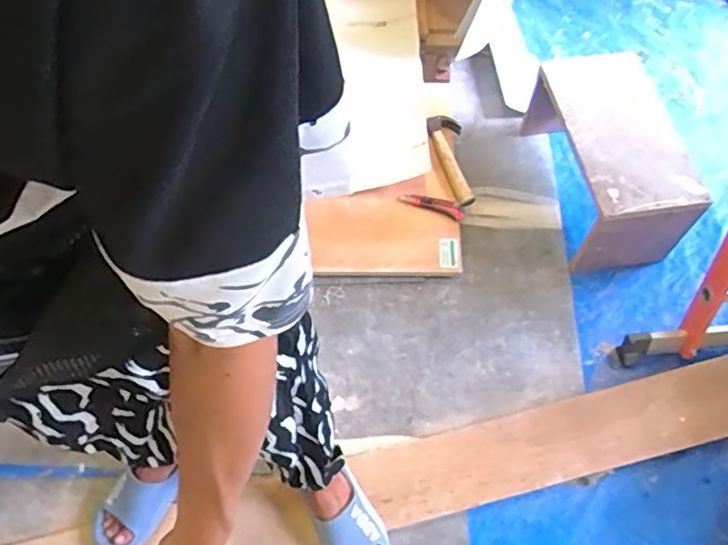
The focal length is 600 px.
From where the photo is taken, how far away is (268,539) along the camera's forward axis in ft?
3.848

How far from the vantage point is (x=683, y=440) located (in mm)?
1242

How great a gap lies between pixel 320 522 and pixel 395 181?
0.852 m

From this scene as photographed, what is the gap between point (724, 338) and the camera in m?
1.332

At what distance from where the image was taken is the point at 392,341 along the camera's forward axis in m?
1.395

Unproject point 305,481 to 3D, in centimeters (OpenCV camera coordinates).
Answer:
(-10.2, 36.5, 105.3)

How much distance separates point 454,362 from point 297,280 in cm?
110.8

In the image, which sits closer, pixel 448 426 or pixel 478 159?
pixel 448 426

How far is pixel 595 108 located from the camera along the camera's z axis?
1426mm

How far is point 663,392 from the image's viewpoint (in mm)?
1279

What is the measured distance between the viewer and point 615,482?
122.3 centimetres

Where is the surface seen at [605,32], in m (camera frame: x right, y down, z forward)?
(0.777, -0.773, 1.927)

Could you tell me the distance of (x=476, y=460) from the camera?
123.5 cm

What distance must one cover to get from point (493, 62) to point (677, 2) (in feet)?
2.824

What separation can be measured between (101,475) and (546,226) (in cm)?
118.9

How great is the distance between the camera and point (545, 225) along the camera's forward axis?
155.9 cm

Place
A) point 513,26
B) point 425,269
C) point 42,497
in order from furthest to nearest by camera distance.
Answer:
point 513,26 > point 425,269 > point 42,497

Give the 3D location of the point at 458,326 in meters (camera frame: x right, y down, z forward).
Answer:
(0.221, 0.128, 1.406)

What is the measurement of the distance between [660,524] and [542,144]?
1.012 m

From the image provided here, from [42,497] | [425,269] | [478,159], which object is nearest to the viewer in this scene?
[42,497]

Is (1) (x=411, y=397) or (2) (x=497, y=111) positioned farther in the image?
(2) (x=497, y=111)

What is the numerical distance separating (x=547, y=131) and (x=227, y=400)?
1.511 metres
